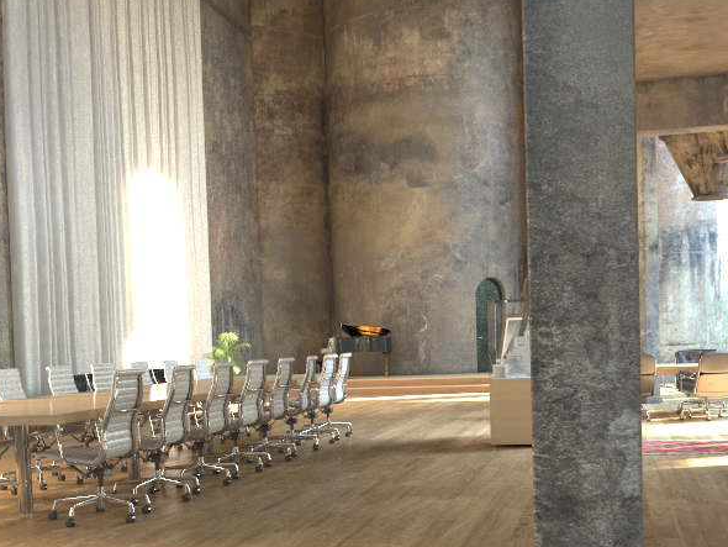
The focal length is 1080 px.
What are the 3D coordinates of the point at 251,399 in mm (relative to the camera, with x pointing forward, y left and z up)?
(9995, 1048, -1167)

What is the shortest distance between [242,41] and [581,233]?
23.3m

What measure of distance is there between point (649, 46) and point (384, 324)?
638 inches

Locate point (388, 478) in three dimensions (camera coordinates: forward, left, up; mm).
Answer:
(8991, -204, -1718)

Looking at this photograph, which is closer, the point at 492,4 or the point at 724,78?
the point at 724,78

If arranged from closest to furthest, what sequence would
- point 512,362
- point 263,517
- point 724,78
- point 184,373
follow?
point 263,517 → point 184,373 → point 724,78 → point 512,362

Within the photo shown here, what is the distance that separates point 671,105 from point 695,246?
13600 mm

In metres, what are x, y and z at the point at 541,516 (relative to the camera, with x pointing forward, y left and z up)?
(4.52, -0.75, -1.03)

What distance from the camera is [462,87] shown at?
26466 millimetres

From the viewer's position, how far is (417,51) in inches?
1041

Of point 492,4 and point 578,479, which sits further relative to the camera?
point 492,4

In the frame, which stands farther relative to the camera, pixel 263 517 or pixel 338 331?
pixel 338 331

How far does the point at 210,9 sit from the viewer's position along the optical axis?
81.5 ft

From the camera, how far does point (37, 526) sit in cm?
701

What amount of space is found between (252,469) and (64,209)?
28.4ft

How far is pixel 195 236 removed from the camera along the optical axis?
2253 centimetres

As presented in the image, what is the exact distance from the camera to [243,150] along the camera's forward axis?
26512mm

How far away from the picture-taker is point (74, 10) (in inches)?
712

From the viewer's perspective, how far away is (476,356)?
85.7 feet

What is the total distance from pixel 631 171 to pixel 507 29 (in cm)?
2351

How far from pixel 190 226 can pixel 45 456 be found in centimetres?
1548

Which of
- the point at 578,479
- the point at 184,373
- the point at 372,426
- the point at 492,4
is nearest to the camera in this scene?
the point at 578,479

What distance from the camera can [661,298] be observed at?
2486 cm
